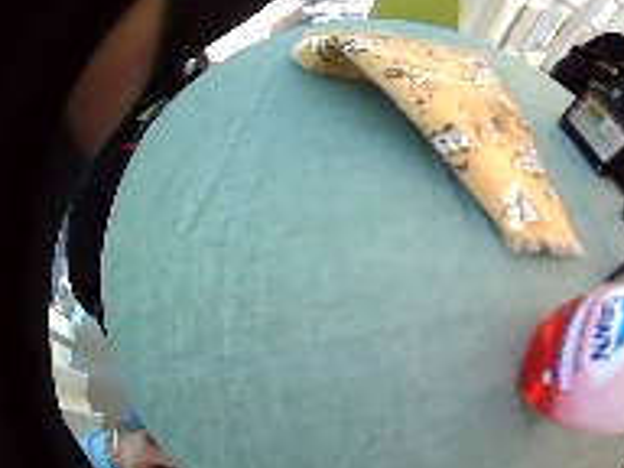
checking depth order, the surface at (x=336, y=66) or the surface at (x=534, y=238) nearer the camera? I'd say the surface at (x=534, y=238).
What's the range from the camera to the surface at (x=531, y=199)? Its depth is about 16.9 cm.
Which is nearest the camera out of the surface at (x=391, y=316) and the surface at (x=414, y=203)? The surface at (x=391, y=316), I think.
distance camera the surface at (x=492, y=251) Estimated at 16.7 cm.
